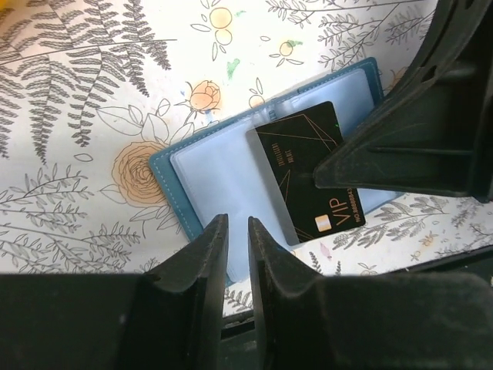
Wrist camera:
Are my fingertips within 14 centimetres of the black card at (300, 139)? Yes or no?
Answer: yes
